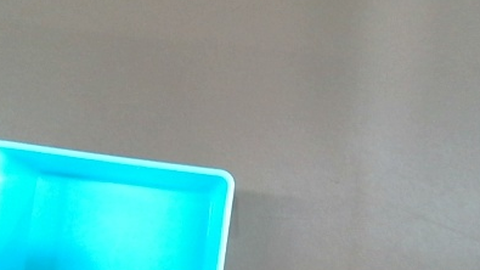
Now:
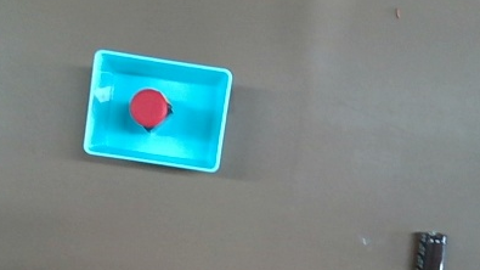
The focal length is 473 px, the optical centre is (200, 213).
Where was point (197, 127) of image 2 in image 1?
[177, 265]
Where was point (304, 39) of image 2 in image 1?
[351, 114]
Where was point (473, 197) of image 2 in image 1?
out of view
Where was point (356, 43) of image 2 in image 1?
[437, 118]
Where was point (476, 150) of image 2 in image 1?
out of view
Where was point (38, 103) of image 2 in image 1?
out of view
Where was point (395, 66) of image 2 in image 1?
out of view
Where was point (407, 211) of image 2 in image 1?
out of view
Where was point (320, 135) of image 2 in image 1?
out of view
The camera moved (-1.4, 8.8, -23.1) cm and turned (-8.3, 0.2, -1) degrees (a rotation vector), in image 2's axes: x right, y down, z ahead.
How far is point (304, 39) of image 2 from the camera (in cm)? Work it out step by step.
Same point in image 1: (351, 114)
Lens distortion: small
Corrected for the turn = (351, 114) rotated by (8.3, -0.2, 1) degrees = (358, 43)
Disparity in x = 358 - 304 = 54 px
Pixels from centre = 358 - 200 = 158 px
Depth = (focal length * move right - pixels from centre * move ahead) / disparity = (473 * (-1.4) - 158 * (-23.1)) / 54 = (-662.2 - (-3649.8)) / 54 = 2987.6 / 54 = 55.3 cm
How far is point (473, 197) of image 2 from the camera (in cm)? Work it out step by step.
Same point in image 1: out of view, so can't triangulate
Depth by eye ≈ 58.2 cm
